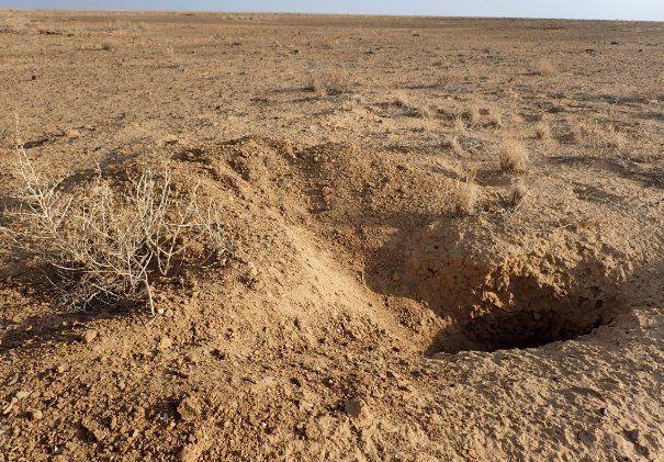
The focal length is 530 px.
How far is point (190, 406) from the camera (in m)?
2.367
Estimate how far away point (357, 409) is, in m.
2.559
